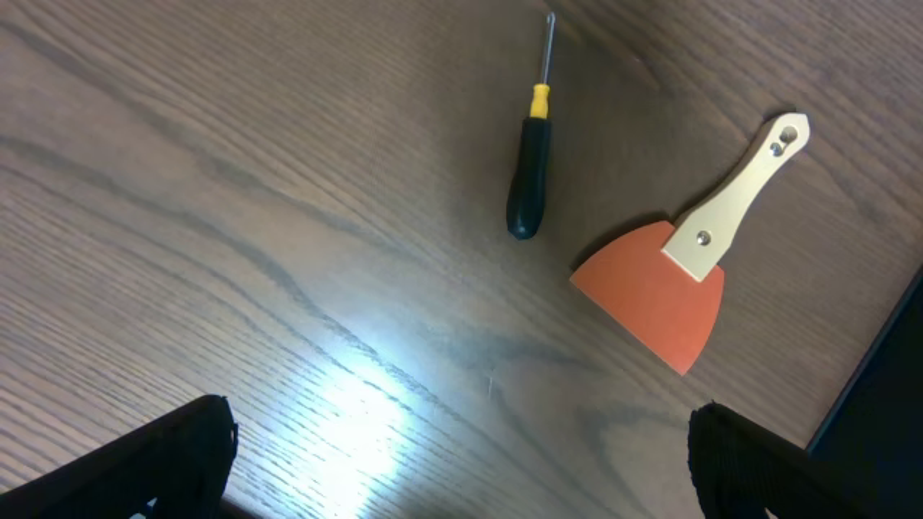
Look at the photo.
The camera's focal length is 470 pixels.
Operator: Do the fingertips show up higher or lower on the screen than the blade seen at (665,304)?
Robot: Lower
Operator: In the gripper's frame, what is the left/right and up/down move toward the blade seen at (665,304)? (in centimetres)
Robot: 12.9 right and 8.5 down
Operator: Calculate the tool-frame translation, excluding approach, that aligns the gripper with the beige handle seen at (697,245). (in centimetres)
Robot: 14.8 right and 5.1 down
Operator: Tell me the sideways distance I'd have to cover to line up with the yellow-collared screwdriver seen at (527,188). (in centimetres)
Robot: 3.9 right
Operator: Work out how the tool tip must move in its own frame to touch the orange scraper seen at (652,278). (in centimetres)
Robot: 12.0 right, 7.0 down and 19.3 forward
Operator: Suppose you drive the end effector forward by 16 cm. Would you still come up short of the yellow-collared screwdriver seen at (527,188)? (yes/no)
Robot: Yes
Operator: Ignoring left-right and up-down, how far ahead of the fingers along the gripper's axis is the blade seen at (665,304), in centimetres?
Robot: 18.6
